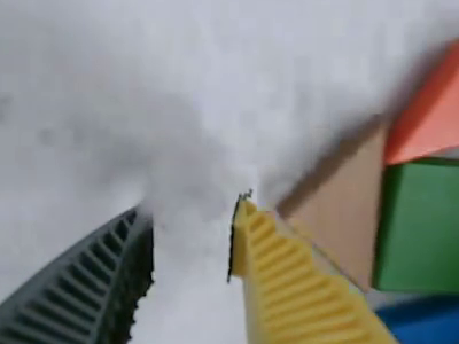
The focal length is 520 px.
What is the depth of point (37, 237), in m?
0.141
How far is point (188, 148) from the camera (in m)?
0.132
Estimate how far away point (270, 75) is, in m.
0.125
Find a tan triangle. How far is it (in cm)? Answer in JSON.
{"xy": [344, 209], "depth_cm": 13.1}
